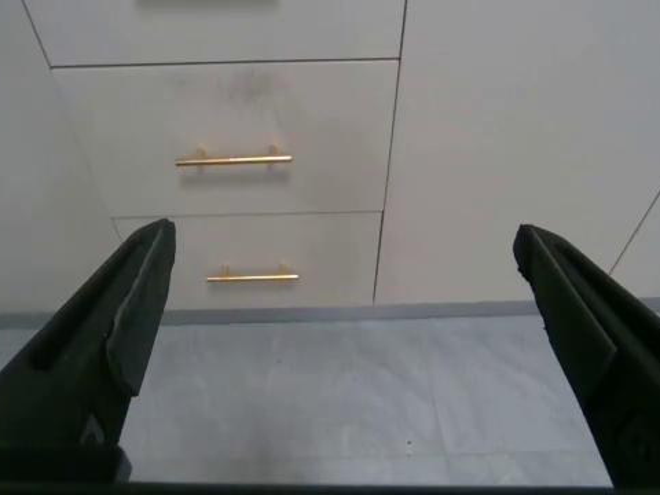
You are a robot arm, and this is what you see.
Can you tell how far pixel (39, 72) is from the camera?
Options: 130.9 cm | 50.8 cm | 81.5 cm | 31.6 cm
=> 50.8 cm
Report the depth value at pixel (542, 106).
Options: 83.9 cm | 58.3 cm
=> 58.3 cm
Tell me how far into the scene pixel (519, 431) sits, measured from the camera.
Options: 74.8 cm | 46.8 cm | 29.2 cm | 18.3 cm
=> 74.8 cm
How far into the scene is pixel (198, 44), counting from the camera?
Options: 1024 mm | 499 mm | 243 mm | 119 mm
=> 499 mm
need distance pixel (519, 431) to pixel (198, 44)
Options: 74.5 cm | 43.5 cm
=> 74.5 cm
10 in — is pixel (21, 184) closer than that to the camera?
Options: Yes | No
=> No
